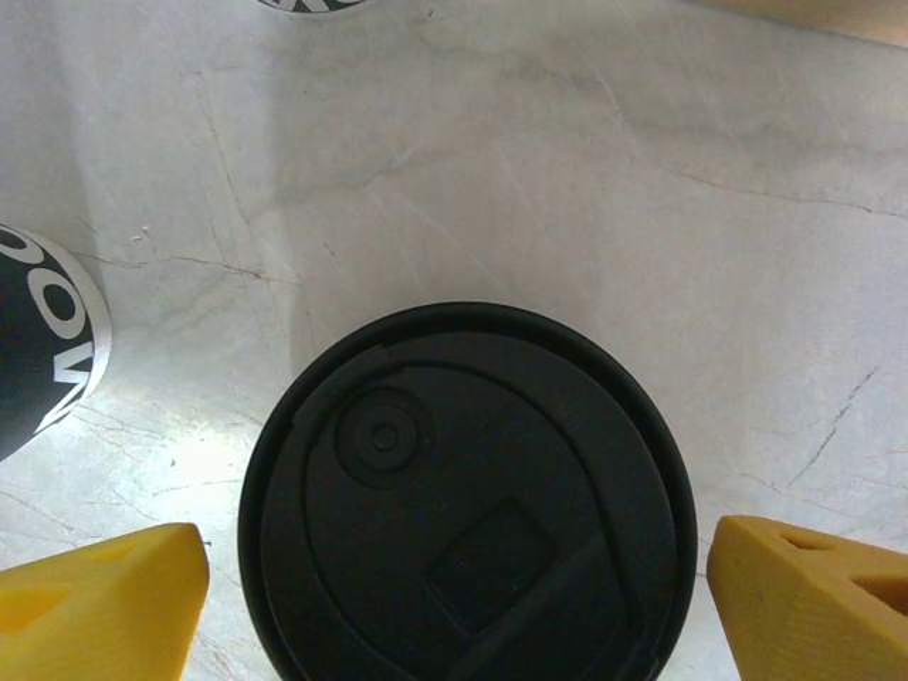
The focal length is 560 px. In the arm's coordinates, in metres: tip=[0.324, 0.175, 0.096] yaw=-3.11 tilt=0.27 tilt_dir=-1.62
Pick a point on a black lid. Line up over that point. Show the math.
Black lid: at (468, 504)
Where the gripper would land: (455, 542)
Gap right in the picture ≈ 0.002 m
Gap up in the picture ≈ 0.006 m
Picture right, in the arm's axes = (cos(yaw), sin(yaw)) = (cos(-3.11), sin(-3.11)) = (-1.000, -0.032)
Picture up, in the arm's axes = (-sin(yaw), cos(yaw)) = (0.032, -1.000)
Move = gap right · picture right + gap up · picture up = 0.002 · (-1.000, -0.032) + 0.006 · (0.032, -1.000) = (-0.002, -0.006) m
Target = tip + move = (0.324, 0.175) + (-0.002, -0.006) = (0.322, 0.169) m
Distance to move = √((-0.002)² + (-0.006)²) = 0.006 m
Already lined up (within 0.02 m)? 0.006 < 0.02, so yes
